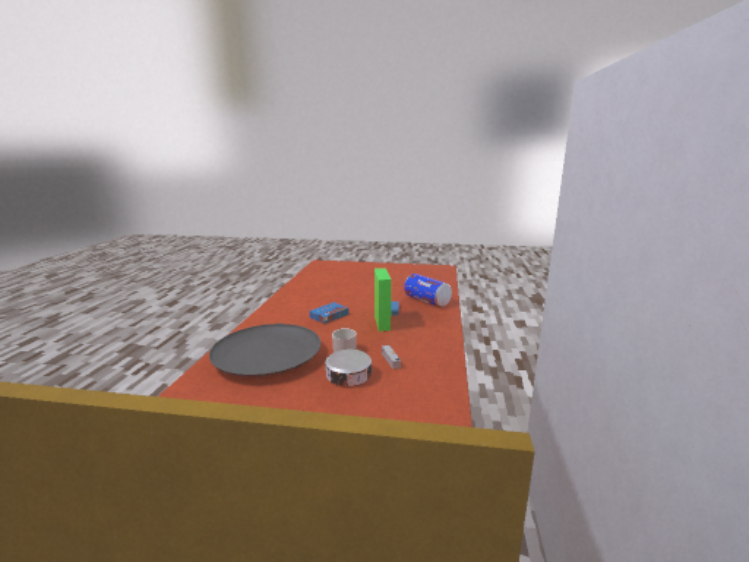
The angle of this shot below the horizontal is 18°.
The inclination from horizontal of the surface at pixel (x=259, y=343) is 2°.
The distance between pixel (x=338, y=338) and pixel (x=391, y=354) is 111 mm.
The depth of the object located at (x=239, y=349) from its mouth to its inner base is 19 mm.
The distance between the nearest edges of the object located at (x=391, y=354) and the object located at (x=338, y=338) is 54 mm.
